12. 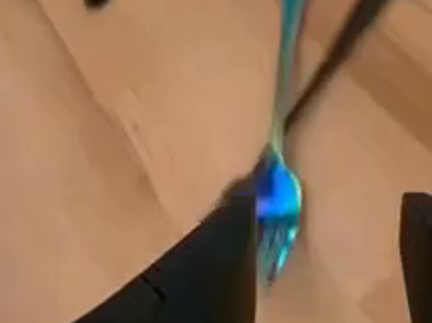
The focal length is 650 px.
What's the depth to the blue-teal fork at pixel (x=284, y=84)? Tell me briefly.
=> Maybe 32.1 cm.
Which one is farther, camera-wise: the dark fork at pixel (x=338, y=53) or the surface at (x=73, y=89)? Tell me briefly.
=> The surface at (x=73, y=89), it's more distant.
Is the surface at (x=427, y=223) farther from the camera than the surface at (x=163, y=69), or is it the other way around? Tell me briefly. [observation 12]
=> The surface at (x=163, y=69), I'd say.
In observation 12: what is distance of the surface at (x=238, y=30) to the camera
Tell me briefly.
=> Around 35.2 cm.
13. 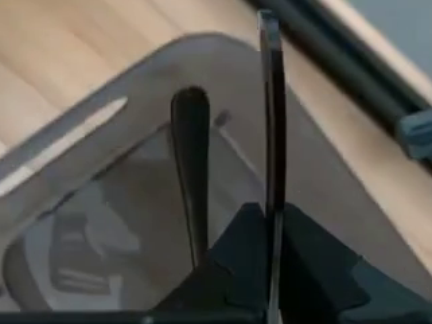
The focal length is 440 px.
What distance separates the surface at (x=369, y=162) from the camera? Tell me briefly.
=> Roughly 22.5 cm.
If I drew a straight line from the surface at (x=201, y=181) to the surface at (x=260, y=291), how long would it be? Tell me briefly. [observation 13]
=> 13.7 cm
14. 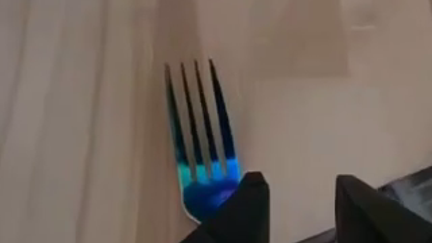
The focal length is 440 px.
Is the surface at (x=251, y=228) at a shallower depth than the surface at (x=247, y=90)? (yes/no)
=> Yes
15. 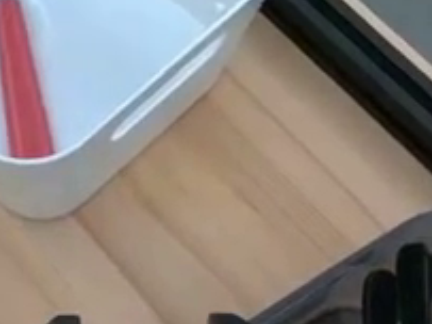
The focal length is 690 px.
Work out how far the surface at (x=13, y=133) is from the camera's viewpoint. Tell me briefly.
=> Roughly 28.5 cm from the viewpoint.
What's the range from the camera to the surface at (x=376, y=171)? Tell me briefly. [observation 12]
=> 28.2 cm.
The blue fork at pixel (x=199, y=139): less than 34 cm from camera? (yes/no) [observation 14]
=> Yes
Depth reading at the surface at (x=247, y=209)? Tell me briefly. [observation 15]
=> Maybe 29.9 cm.
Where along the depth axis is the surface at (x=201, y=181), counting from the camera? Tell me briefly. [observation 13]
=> Somewhere near 20.1 cm.
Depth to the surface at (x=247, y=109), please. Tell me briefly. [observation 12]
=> Around 32.7 cm.
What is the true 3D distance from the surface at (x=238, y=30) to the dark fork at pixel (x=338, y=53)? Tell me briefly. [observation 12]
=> They're about 6.3 cm apart.
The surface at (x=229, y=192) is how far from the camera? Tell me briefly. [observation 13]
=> Depth: 21.2 cm.
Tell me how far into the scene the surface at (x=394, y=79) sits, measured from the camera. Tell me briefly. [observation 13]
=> Depth: 20.9 cm.
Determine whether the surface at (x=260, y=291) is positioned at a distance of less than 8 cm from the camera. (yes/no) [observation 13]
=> Yes
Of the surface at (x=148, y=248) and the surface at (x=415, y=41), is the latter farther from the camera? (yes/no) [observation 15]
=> Yes
